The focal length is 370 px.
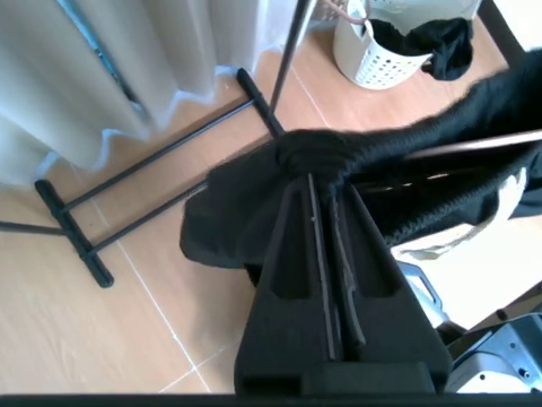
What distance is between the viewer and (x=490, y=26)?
1469 mm

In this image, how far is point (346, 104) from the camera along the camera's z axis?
138.8cm

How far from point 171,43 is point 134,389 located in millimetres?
1041

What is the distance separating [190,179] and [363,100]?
71.5 centimetres

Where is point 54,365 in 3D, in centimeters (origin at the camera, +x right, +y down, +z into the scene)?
(-67.7, 51.0, 118.5)

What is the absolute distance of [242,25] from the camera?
105.3 cm

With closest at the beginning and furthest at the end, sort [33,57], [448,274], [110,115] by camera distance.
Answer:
[33,57] < [110,115] < [448,274]

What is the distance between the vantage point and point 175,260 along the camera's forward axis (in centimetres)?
125.8

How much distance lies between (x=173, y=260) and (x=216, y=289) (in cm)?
17.5

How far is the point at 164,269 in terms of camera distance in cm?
125.3

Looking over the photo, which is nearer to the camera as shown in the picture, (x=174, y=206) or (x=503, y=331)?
(x=503, y=331)

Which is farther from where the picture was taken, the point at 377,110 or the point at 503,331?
the point at 377,110

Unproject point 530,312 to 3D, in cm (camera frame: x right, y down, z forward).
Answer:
(31.6, 13.3, 42.5)

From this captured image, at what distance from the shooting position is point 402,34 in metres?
1.43

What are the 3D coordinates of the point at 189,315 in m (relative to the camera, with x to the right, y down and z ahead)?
(-0.270, 0.375, 1.240)

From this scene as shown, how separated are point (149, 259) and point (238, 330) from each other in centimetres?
38.2

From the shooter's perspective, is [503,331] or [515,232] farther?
[515,232]

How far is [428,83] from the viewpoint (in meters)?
1.43

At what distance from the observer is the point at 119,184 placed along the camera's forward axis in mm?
1271

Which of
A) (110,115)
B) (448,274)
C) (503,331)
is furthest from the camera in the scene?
(448,274)

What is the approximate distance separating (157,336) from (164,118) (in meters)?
0.73

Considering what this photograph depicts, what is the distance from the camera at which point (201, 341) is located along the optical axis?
48.53 inches

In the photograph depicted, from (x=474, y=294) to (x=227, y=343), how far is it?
37.27 inches
